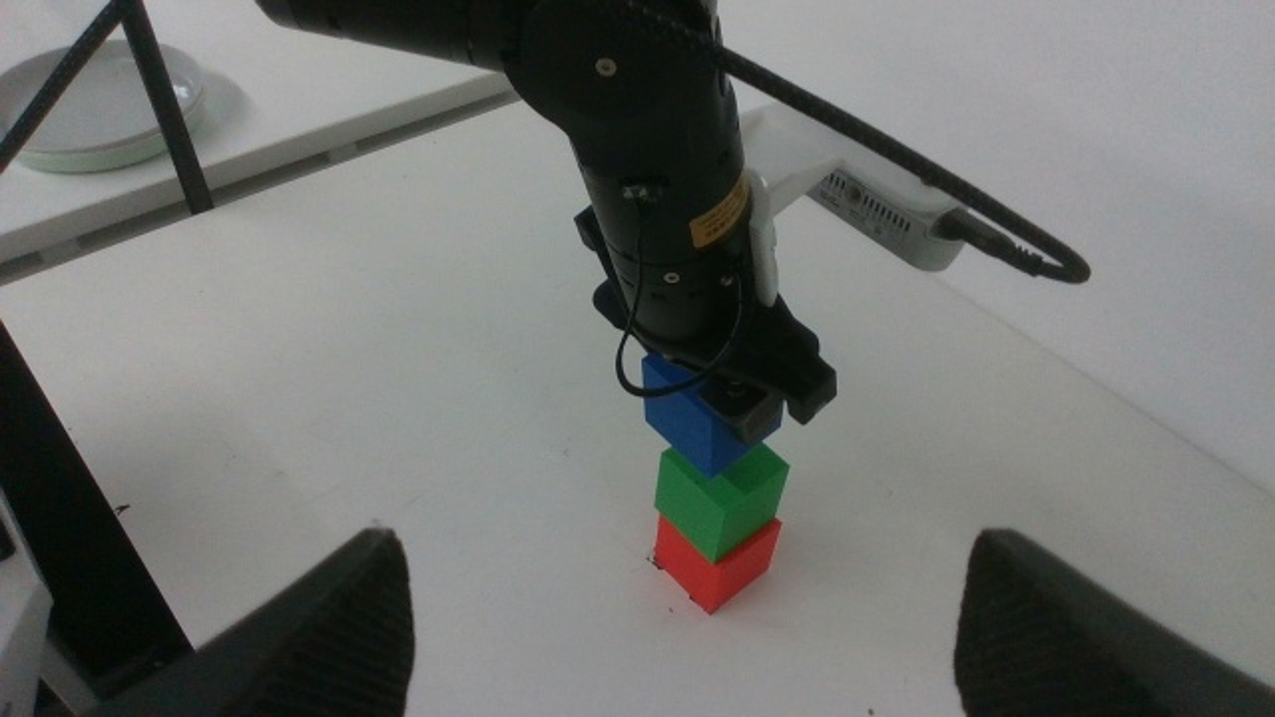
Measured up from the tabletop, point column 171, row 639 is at 0 millimetres.
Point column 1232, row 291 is 124 millimetres above the tabletop.
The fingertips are 381 millimetres off the tabletop.
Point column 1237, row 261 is 144 millimetres above the tabletop.
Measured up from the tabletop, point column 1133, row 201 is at 144 millimetres.
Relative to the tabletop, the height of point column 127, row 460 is 0 millimetres.
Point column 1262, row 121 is 228 millimetres above the tabletop.
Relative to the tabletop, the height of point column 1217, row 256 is 141 millimetres.
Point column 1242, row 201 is 180 millimetres above the tabletop.
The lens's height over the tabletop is 488 millimetres.
